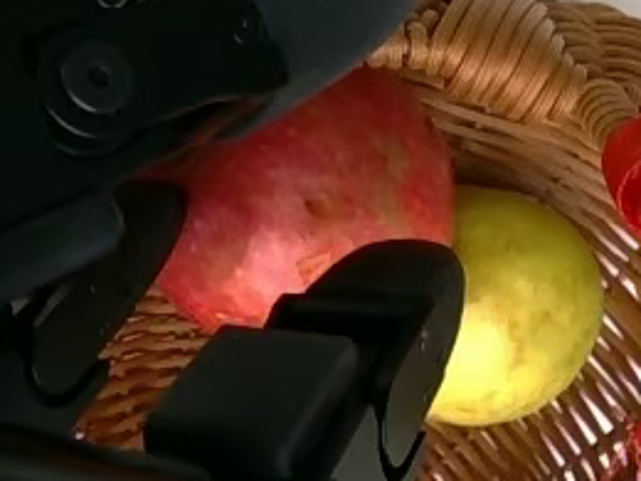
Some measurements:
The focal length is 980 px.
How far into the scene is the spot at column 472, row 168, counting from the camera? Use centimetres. roughly 26 centimetres
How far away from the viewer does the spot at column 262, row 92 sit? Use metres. roughly 0.10 metres
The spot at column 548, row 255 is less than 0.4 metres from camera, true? yes
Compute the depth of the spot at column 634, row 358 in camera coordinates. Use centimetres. roughly 28 centimetres
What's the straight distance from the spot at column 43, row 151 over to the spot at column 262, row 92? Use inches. roughly 1 inch
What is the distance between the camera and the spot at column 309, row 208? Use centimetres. roughly 21 centimetres
